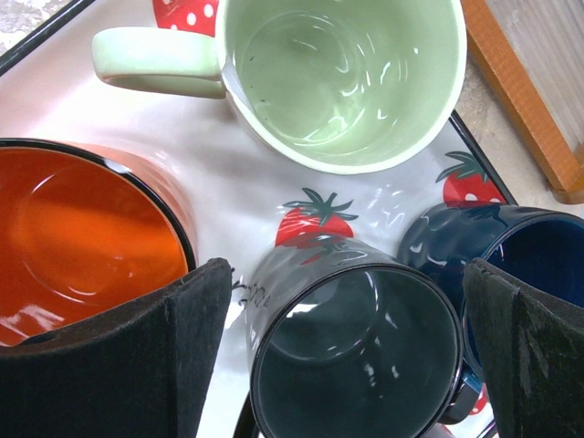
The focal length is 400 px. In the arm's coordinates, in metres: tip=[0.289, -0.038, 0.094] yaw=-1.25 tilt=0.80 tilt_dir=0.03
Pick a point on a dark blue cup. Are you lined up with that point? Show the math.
Dark blue cup: at (541, 244)
Where the gripper would land if lowered straight down: (343, 262)
Error right in the image ≈ 0.125 m
Error up in the image ≈ -0.006 m (measured parallel to the ground, though from here the point appears above the landing spot)
Image right, in the arm's axes = (cos(yaw), sin(yaw)) = (cos(-1.25), sin(-1.25)) = (0.315, -0.949)
Image up, in the arm's axes = (-sin(yaw), cos(yaw)) = (0.949, 0.315)
Move = error right * image right + error up * image up = 0.125 * (0.315, -0.949) + (-0.006) * (0.949, 0.315) = (0.034, -0.121) m
Goal = tip + move = (0.289, -0.038) + (0.034, -0.121) = (0.323, -0.159) m
Length of the move = sqrt(0.034^2 + (-0.121)^2) = 0.126 m
Lined up (within 0.02 m)? 0.126 >= 0.02, so no
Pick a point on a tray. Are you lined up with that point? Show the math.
Tray: at (38, 98)
Where the gripper would land if lowered straight down: (343, 262)
Error right in the image ≈ -0.122 m
Error up in the image ≈ 0.069 m
Image right, in the arm's axes = (cos(yaw), sin(yaw)) = (cos(-1.25), sin(-1.25)) = (0.315, -0.949)
Image up, in the arm's axes = (-sin(yaw), cos(yaw)) = (0.949, 0.315)
Move = error right * image right + error up * image up = -0.122 * (0.315, -0.949) + 0.069 * (0.949, 0.315) = (0.027, 0.138) m
Goal = tip + move = (0.289, -0.038) + (0.027, 0.138) = (0.316, 0.100) m
Length of the move = sqrt(0.027^2 + 0.138^2) = 0.141 m
Lined up (within 0.02 m)? 0.141 >= 0.02, so no
